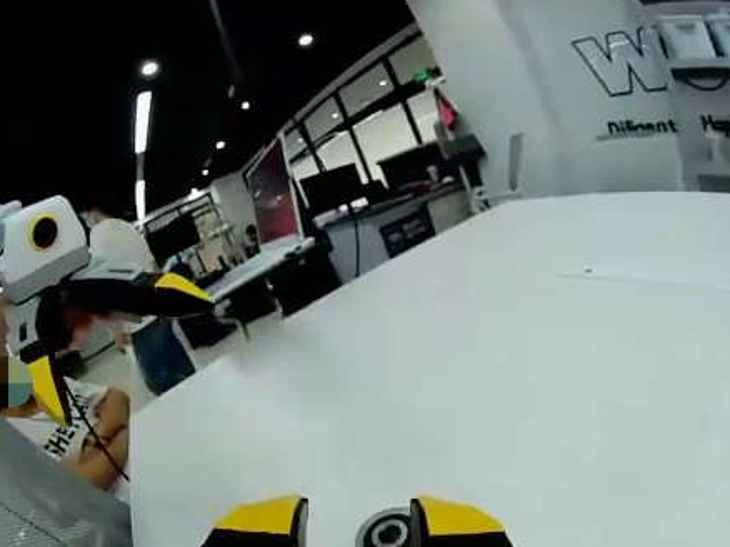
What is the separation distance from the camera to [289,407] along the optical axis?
1.149 ft

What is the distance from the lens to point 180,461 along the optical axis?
0.31 m

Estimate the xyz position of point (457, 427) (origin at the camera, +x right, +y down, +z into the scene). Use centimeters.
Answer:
(7.0, 11.3, 23.9)

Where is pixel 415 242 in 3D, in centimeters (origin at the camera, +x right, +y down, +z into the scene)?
(31.6, -19.5, 218.8)

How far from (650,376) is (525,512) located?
15.2 centimetres

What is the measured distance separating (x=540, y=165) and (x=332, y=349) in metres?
1.86

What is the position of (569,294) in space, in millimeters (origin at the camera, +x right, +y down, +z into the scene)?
(243, 17, 371)

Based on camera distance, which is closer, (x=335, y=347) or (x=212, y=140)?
(x=335, y=347)

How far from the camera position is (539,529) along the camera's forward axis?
133mm

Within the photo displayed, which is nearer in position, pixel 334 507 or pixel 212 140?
pixel 334 507

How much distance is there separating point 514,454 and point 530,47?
7.760 ft

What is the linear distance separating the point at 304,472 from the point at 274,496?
0.103ft

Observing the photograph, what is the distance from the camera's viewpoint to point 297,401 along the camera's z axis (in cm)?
35.6

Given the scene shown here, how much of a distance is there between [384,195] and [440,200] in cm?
44.4

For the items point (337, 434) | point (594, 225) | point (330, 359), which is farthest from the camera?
point (594, 225)

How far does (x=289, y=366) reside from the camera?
45.5 centimetres

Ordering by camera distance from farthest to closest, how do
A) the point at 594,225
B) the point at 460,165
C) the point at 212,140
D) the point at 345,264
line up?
the point at 212,140
the point at 460,165
the point at 345,264
the point at 594,225

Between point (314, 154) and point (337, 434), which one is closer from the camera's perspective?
point (337, 434)

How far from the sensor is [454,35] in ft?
6.53

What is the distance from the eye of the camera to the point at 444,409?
266 mm

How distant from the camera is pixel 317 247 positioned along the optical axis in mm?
768

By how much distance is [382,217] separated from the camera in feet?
6.82

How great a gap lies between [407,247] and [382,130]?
2.03 meters
